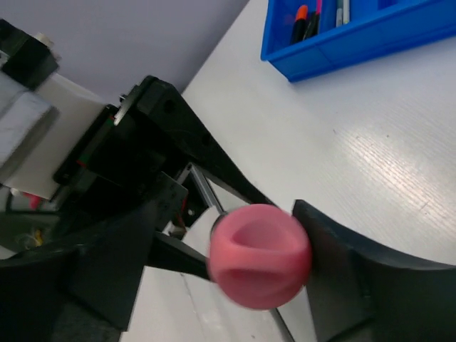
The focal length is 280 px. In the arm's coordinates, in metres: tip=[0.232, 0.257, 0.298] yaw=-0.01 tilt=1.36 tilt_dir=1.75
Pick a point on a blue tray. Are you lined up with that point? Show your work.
Blue tray: pixel (383, 28)
Spot straight below the gripper: (379, 254)
Offset right in the picture ~ 0.075 m
Offset up in the picture ~ 0.267 m
Picture right, in the arm's axes = (cos(yaw), sin(yaw)) = (cos(-0.01), sin(-0.01)) = (1.000, -0.010)
Picture up, in the arm's axes = (-sin(yaw), cos(yaw)) = (0.010, 1.000)
Move = offset right * picture right + offset up * picture up = 0.075 * (1.000, -0.010) + 0.267 * (0.010, 1.000) = (0.078, 0.266) m
Goal = tip + move = (0.232, 0.257) + (0.078, 0.266) = (0.310, 0.523) m
Distance to move = sqrt(0.078**2 + 0.266**2) = 0.277 m
Lined up (within 0.02 m)? 0.277 >= 0.02, so no
